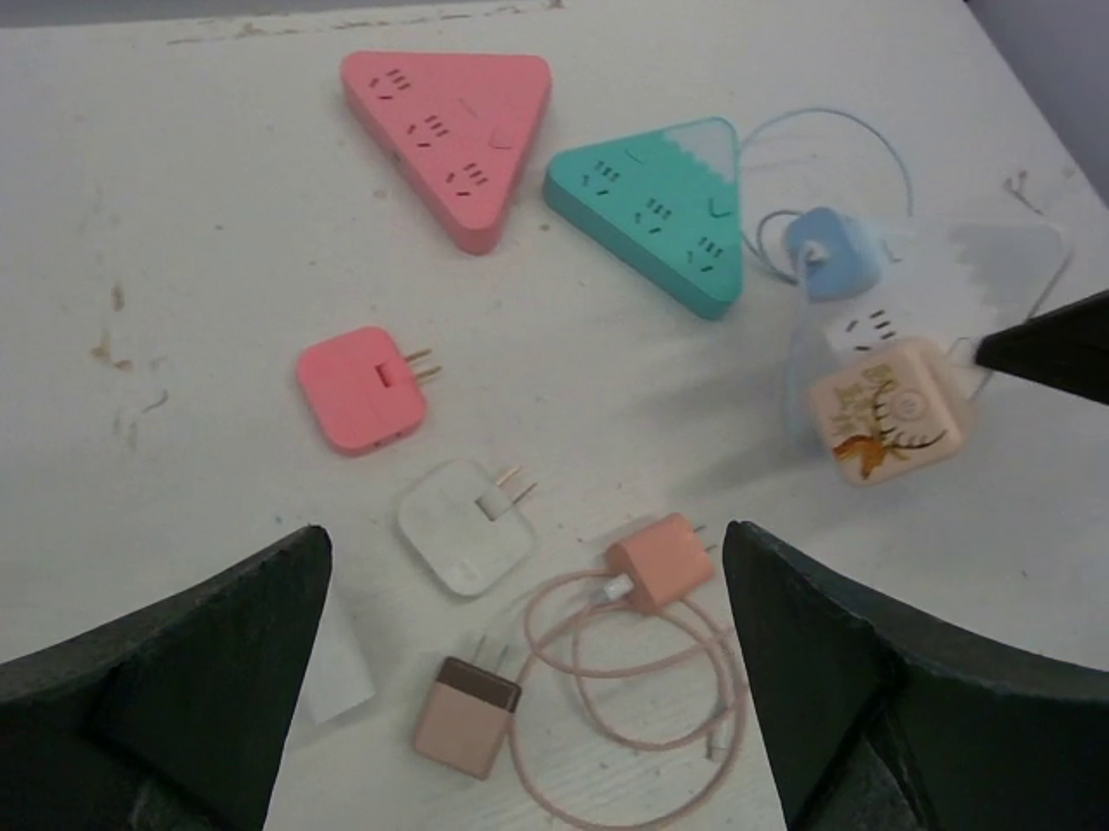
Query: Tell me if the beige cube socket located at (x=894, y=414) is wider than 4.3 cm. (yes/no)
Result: yes
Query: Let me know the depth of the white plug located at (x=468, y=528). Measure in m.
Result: 0.353 m
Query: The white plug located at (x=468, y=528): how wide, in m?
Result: 0.054 m
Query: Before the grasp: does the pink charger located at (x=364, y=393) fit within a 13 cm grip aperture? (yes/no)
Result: yes
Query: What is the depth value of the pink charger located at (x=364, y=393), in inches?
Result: 14.4 in
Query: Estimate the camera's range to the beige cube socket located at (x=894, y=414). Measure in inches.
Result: 11.7 in
